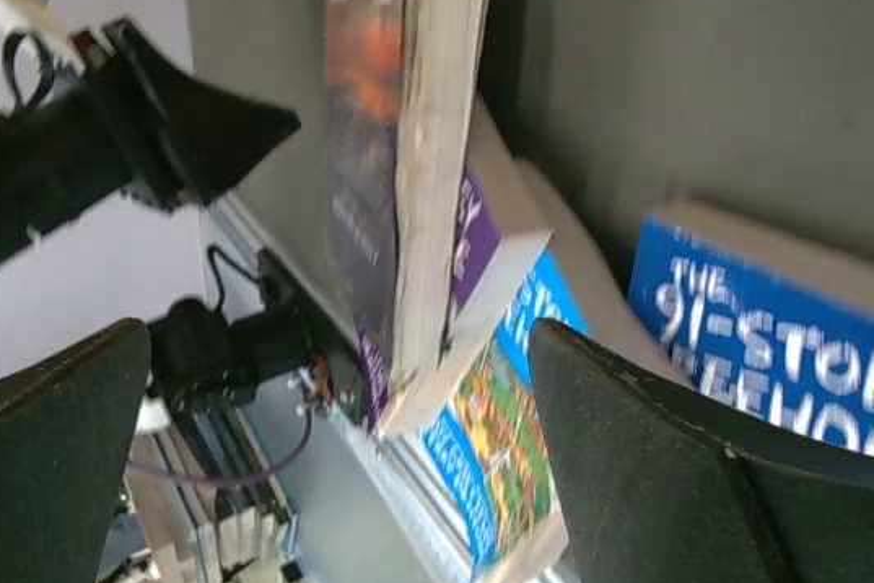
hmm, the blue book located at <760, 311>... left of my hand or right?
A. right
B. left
A
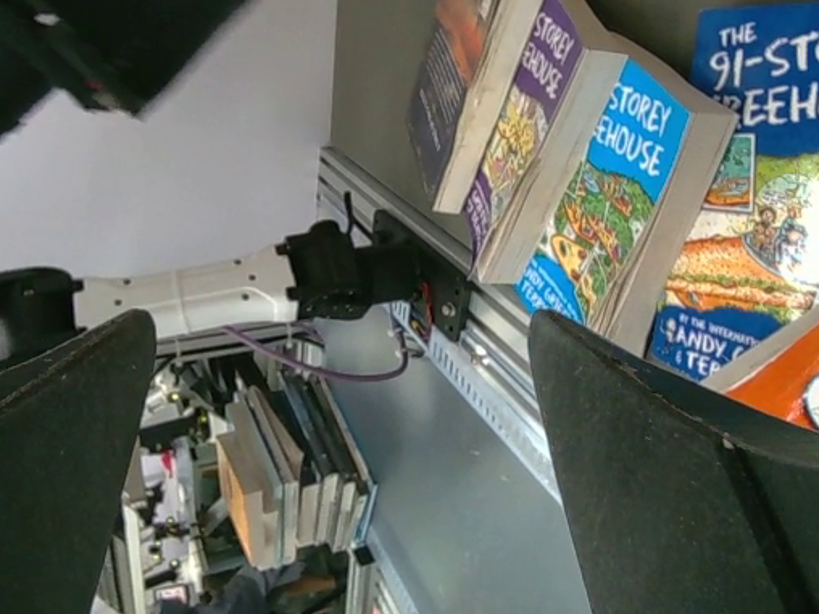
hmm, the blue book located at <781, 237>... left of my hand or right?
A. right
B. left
A
